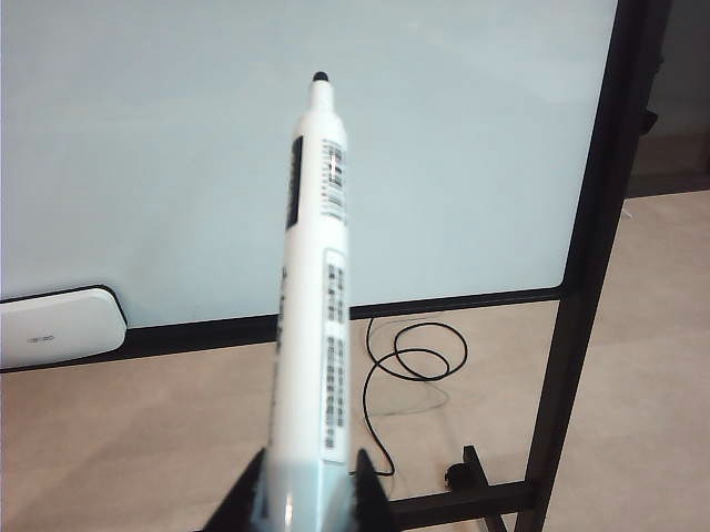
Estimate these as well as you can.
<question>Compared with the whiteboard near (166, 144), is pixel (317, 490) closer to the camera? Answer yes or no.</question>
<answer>yes</answer>
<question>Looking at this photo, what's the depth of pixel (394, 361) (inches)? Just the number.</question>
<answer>56.2</answer>
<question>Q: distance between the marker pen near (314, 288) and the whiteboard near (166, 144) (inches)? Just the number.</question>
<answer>13.8</answer>
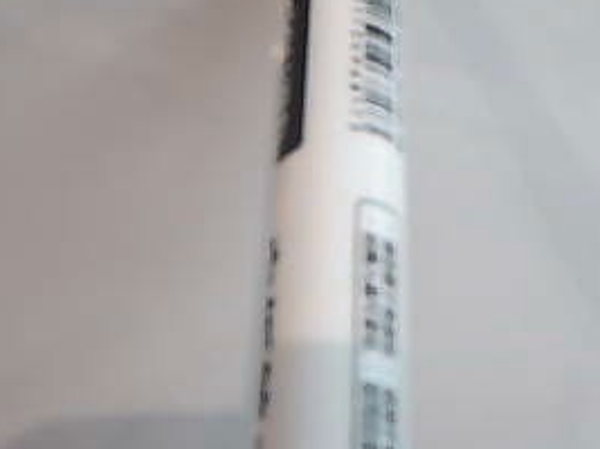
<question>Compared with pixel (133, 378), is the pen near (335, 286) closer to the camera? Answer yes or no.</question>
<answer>yes</answer>
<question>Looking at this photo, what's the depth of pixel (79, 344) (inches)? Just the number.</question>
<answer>8.6</answer>
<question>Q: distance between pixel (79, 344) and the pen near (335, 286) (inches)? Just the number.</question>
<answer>4.9</answer>
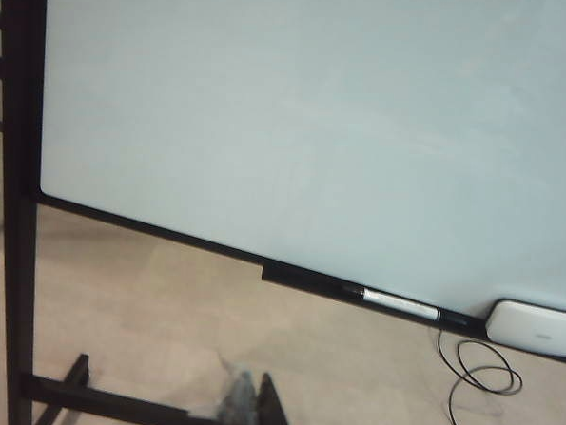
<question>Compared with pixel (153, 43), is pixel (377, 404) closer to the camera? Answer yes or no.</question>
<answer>no</answer>
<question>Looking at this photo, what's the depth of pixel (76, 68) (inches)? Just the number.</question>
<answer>18.9</answer>
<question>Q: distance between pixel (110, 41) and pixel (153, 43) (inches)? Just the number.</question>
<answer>1.8</answer>
